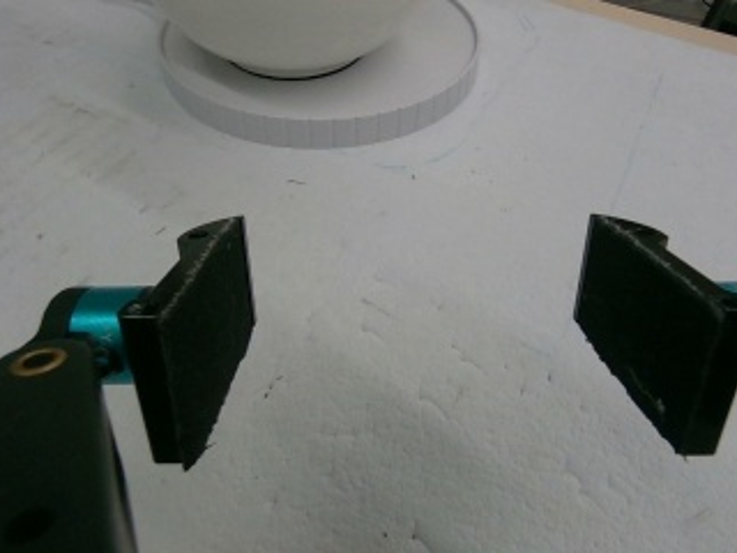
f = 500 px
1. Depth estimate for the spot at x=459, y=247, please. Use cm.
18.7
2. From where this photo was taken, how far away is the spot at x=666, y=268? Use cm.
8.1
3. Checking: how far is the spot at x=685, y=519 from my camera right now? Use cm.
12.9
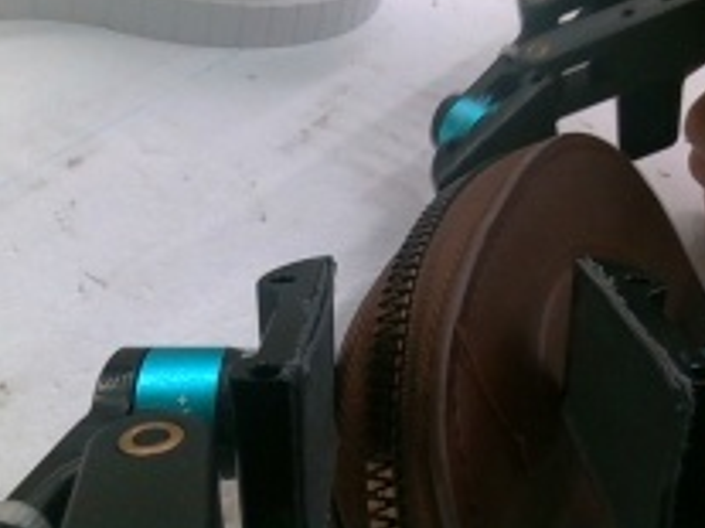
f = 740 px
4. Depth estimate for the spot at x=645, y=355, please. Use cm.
7.7
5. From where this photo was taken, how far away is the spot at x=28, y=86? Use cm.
20.9
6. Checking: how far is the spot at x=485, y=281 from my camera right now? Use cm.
9.8
